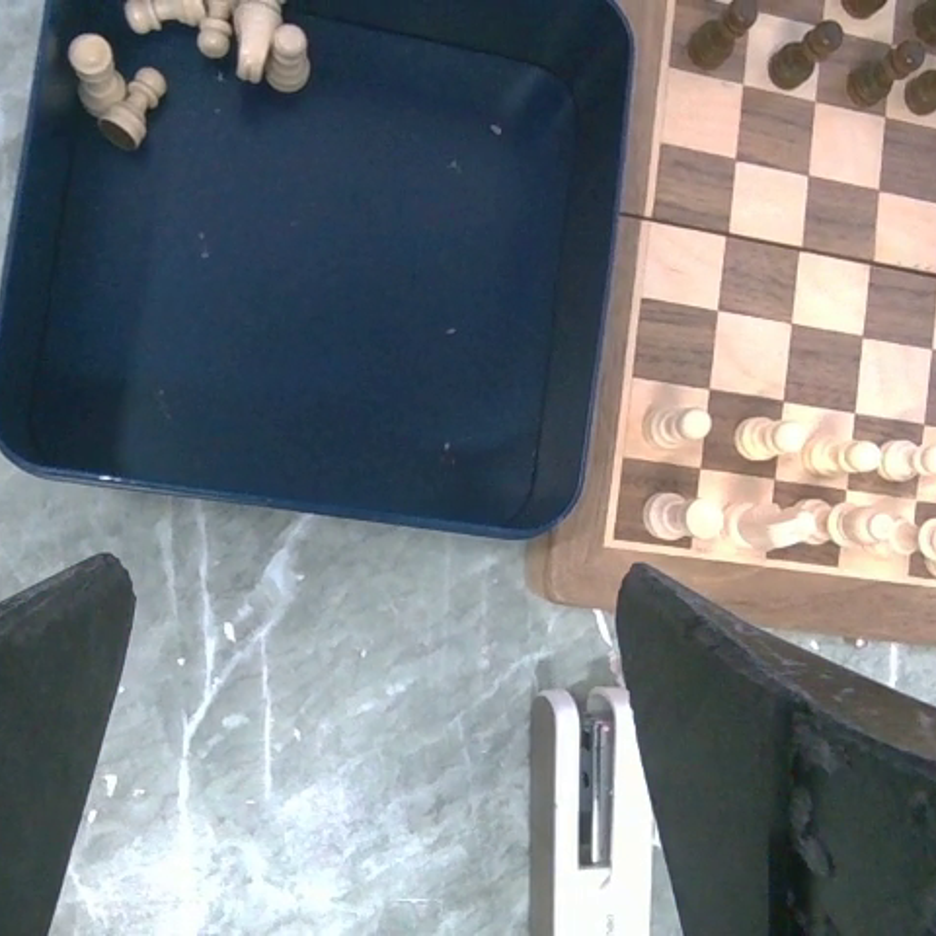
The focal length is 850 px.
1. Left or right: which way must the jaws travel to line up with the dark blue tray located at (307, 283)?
left
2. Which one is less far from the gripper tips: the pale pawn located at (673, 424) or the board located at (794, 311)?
pale pawn
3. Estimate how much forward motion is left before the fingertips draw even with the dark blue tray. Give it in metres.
0.171
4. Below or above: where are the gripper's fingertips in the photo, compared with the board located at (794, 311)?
below
